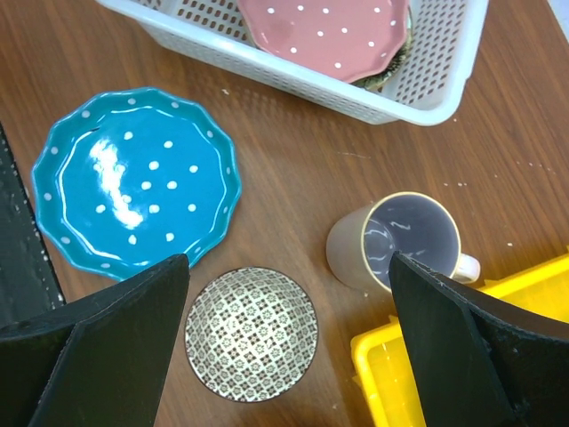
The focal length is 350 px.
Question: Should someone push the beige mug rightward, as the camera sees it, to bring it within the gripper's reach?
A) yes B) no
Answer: B)

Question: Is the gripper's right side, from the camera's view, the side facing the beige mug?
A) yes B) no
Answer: A)

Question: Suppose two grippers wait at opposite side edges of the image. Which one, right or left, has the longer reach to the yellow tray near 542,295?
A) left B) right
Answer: A)

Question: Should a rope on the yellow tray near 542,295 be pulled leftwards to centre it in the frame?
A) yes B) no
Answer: A)

